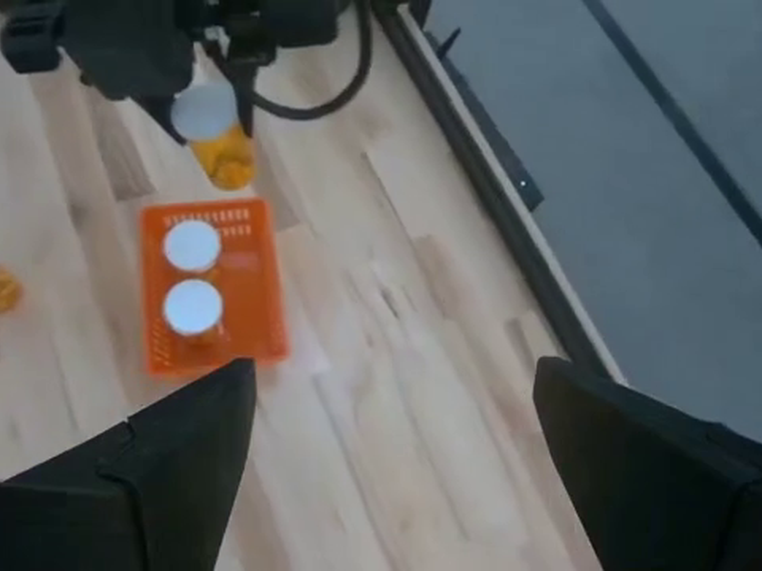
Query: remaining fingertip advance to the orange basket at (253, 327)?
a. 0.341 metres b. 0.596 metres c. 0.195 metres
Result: a
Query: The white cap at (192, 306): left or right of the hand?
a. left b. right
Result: a
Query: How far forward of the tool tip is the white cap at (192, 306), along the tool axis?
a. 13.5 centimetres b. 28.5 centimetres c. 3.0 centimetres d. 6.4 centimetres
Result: b
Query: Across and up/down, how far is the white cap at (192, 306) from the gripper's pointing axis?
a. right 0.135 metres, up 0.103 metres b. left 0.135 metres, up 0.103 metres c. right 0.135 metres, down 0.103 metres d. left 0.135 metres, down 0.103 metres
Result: d
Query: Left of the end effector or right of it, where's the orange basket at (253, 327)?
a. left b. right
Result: a
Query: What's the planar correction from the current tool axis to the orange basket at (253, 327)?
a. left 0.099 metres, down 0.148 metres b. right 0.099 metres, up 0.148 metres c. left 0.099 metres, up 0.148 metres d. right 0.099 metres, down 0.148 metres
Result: a
